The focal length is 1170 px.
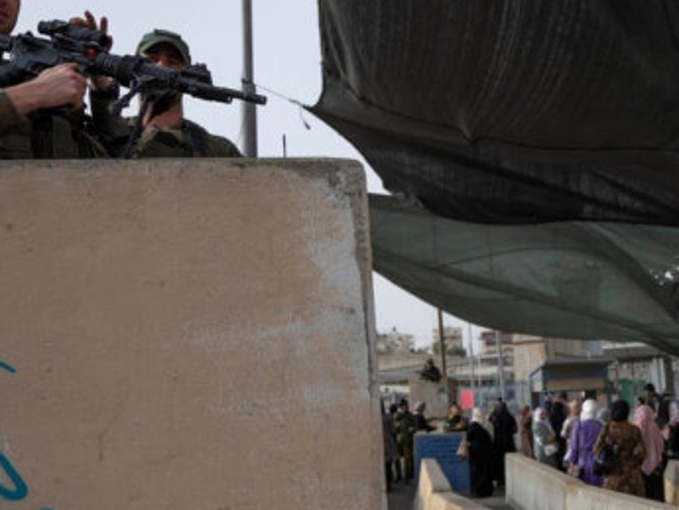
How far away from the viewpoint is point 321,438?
2.52 m

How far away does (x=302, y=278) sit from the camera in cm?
257

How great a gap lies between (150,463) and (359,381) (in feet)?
1.54

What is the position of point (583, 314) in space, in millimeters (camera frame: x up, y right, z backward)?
(-787, 3251, -15361)

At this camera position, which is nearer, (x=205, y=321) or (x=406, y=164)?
(x=205, y=321)

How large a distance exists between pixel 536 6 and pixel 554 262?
26.3ft

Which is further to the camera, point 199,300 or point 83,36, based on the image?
point 83,36

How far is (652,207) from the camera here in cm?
1081

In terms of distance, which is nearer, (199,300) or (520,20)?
(199,300)

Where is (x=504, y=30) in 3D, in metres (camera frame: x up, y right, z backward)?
(1.37, 1.01, -7.07)

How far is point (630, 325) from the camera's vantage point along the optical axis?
15738 millimetres

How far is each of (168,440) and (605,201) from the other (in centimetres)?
873

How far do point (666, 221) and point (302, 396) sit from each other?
9.12 m

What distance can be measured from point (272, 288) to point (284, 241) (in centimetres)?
11

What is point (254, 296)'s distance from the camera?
2.56 m

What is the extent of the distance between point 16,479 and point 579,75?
5.77 m

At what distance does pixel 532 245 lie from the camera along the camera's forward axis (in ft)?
46.8

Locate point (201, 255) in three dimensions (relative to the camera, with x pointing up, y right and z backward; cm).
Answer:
(0, -30, -256)

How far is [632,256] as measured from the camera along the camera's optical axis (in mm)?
14440

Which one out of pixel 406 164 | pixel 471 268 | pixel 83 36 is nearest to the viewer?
pixel 83 36

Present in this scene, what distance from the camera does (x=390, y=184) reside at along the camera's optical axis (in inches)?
422

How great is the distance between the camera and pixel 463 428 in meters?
23.7

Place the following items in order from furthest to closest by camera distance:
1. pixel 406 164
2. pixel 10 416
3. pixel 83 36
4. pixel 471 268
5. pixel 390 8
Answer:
pixel 471 268
pixel 406 164
pixel 390 8
pixel 83 36
pixel 10 416
